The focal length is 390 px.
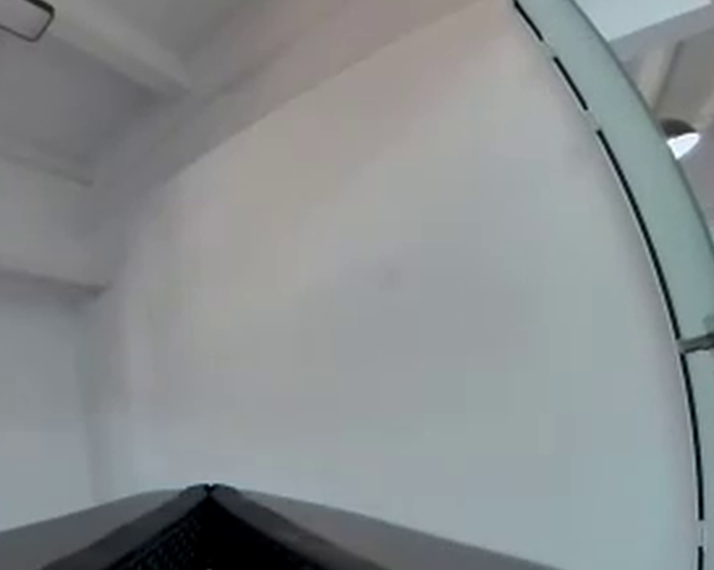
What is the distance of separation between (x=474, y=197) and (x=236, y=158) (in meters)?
1.18

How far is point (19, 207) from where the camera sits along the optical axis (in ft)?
6.57

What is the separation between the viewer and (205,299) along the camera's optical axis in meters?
1.92

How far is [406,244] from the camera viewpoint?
62.77 inches

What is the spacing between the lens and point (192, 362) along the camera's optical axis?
1.90 m

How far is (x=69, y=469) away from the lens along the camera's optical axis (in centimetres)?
198.3

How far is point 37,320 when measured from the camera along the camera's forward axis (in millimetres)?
2064

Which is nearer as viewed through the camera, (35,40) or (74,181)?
(35,40)

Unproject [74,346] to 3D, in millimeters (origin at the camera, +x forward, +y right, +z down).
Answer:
(2271, -1950, 448)

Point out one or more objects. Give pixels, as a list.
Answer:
- door [704, 403]

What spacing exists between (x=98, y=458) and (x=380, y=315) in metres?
2.10

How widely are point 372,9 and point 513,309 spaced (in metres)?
1.60

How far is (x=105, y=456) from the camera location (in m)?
2.07

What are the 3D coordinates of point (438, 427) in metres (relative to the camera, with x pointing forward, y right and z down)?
(1.465, 0.312, 0.513)

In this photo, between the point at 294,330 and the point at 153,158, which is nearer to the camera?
the point at 294,330

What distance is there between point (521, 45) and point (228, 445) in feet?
7.08

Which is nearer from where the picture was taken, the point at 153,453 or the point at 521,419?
the point at 521,419

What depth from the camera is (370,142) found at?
169.5cm
